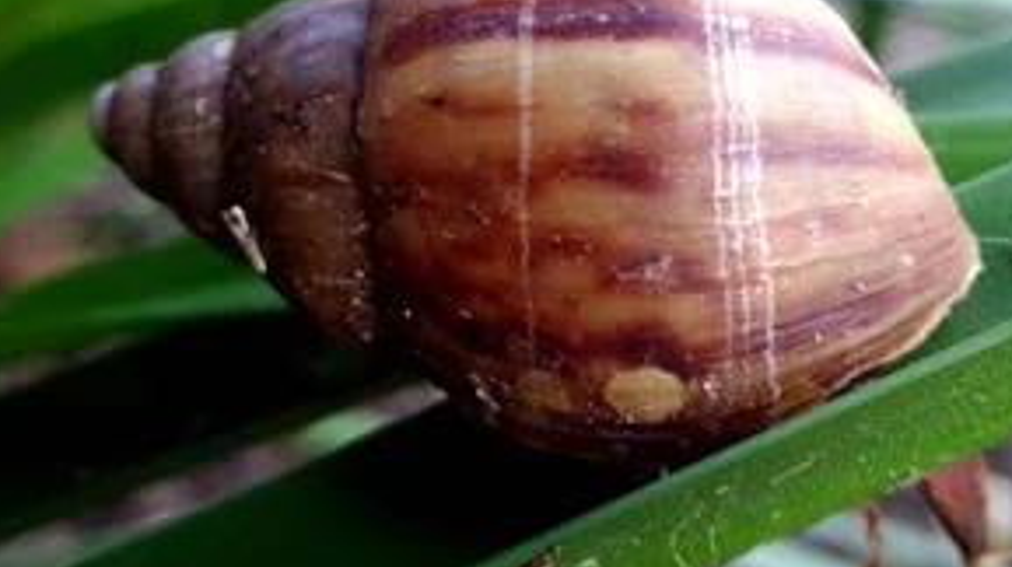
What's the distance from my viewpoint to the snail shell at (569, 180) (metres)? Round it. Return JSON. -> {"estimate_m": 0.15}
